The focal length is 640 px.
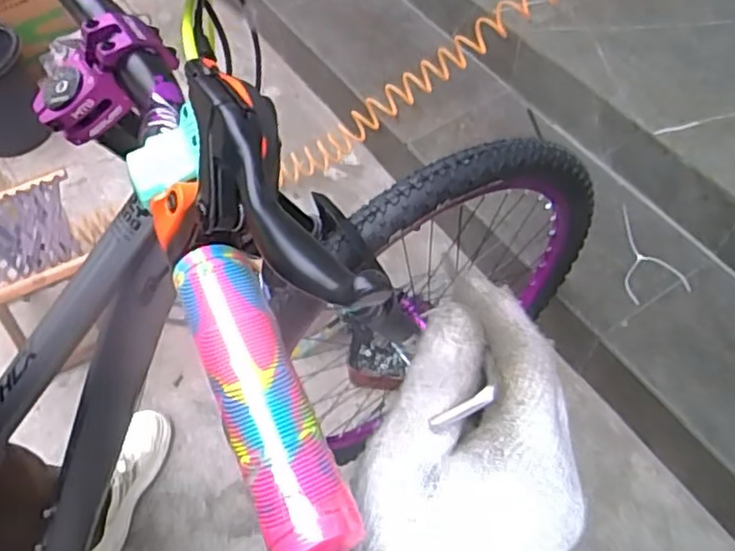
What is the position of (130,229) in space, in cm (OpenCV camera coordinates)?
(-18.5, -3.6, 50.3)

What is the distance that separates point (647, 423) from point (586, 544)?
25.4cm

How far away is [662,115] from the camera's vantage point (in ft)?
3.995

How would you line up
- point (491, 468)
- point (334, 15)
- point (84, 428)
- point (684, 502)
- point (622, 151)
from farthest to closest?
point (334, 15), point (622, 151), point (684, 502), point (84, 428), point (491, 468)

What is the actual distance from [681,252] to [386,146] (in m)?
0.654

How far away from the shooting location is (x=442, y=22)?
5.208 feet

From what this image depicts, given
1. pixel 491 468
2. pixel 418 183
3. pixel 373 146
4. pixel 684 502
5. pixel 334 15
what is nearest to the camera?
pixel 491 468

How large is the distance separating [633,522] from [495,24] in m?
1.008

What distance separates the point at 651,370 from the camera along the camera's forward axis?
44.33 inches

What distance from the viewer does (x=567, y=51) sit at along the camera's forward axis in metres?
1.328

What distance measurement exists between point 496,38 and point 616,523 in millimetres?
1009

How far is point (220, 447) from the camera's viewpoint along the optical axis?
1256mm

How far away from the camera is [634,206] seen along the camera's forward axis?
1.280m

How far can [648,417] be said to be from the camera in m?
1.156

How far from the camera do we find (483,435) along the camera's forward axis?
0.251m

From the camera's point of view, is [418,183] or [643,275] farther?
[643,275]

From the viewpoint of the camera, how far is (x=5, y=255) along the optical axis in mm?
1174

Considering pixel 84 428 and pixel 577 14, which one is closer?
pixel 84 428

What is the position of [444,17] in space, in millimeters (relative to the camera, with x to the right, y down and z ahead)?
(189, -633, 1575)

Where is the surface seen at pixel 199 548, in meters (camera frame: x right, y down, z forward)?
(-0.294, 0.479, 1.126)

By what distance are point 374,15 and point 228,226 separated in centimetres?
159.1

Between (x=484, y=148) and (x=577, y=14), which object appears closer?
(x=484, y=148)
